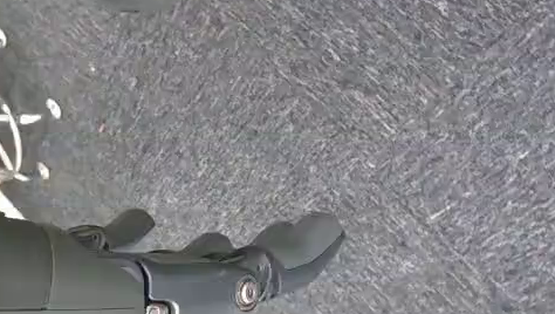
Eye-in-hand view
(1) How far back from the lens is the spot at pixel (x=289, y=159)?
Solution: 70.4 cm
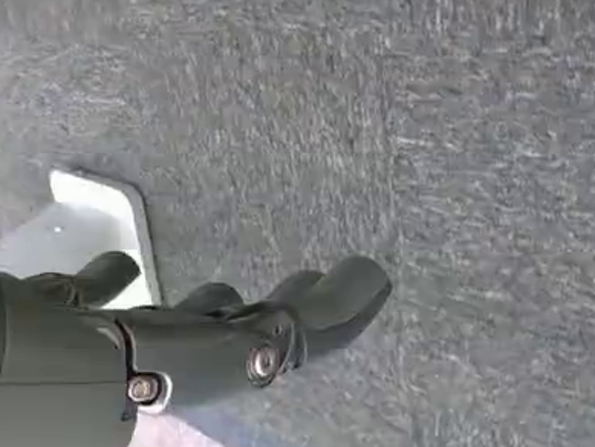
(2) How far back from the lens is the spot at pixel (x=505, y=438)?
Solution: 79.8 cm
